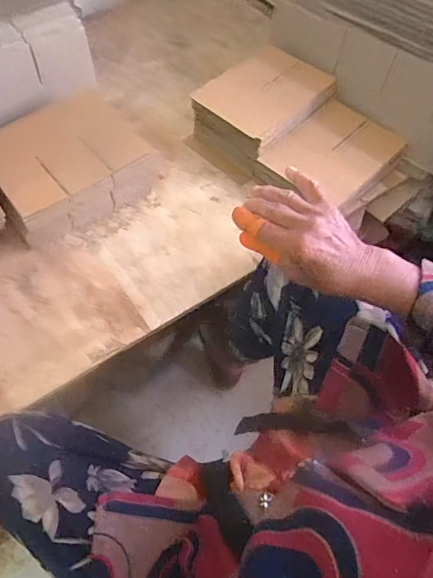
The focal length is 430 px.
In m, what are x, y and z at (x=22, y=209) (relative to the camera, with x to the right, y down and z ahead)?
(-0.280, -0.114, 0.610)

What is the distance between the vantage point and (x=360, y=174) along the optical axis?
2.432 feet

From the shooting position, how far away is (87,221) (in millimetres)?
704

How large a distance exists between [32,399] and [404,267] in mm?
465

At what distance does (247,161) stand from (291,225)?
382 mm

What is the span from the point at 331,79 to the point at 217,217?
1.025 ft

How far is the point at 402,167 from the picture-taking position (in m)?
0.791

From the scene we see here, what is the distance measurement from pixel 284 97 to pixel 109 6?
1.748 ft

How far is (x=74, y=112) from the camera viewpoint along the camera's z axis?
751mm

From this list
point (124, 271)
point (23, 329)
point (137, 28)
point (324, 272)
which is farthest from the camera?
point (137, 28)

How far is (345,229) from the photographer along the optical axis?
0.443m

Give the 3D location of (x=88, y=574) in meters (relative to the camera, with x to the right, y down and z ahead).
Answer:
(-0.129, 0.290, 0.404)

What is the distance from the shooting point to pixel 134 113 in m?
0.848

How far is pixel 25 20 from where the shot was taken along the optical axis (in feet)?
2.432

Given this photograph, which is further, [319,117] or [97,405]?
[97,405]

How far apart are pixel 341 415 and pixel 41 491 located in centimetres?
33.7

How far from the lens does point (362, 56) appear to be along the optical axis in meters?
0.777

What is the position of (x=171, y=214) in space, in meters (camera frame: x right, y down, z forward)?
(-0.078, -0.122, 0.730)

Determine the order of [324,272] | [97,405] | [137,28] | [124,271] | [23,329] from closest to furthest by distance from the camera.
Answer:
[324,272]
[23,329]
[124,271]
[97,405]
[137,28]

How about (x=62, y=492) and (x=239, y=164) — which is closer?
(x=62, y=492)

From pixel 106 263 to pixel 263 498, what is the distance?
0.439 meters

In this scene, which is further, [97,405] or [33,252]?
[97,405]

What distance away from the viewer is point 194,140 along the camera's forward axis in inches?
31.45
